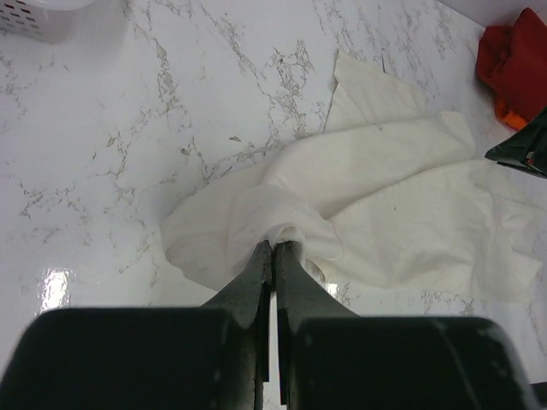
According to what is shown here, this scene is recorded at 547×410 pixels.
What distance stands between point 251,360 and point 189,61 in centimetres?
40.1

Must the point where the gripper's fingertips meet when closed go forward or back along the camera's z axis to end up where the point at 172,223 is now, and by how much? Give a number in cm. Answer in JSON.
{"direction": "forward", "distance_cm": 16.3}

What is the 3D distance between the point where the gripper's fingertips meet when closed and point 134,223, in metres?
0.224

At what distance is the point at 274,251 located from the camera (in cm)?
13.3

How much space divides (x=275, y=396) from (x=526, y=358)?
63.4 centimetres

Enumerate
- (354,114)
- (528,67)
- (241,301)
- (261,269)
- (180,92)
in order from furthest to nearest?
1. (528,67)
2. (354,114)
3. (180,92)
4. (261,269)
5. (241,301)

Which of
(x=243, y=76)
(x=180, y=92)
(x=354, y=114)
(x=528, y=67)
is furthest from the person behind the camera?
(x=528, y=67)

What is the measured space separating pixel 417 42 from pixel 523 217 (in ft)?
1.257

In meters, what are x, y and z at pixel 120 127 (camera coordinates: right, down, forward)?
(-0.160, -0.080, 0.339)

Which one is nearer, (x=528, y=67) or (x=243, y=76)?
(x=243, y=76)

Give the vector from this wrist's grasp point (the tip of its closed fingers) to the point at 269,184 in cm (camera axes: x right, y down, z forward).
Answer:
(-0.8, -4.4, 23.2)

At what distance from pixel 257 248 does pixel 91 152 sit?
26.5cm

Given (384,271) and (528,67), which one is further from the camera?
(528,67)

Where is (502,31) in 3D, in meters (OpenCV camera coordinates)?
(0.453, -0.354, 0.666)

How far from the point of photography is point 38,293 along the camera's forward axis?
281mm

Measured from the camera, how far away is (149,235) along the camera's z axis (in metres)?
0.330

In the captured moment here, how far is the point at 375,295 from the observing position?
0.437 metres

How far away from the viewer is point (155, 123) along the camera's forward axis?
13.97 inches

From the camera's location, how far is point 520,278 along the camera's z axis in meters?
0.585

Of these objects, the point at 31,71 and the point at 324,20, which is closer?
the point at 31,71

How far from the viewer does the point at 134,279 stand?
1.036ft

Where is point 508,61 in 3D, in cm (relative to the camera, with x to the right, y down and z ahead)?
(42.0, -26.3, 60.1)

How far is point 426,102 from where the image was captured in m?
0.570

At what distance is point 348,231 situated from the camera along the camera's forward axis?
0.420m

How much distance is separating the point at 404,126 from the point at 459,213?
0.168m

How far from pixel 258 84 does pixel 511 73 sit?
0.491 metres

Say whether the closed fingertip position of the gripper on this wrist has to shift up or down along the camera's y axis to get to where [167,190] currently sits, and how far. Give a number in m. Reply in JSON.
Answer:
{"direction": "up", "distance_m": 0.035}
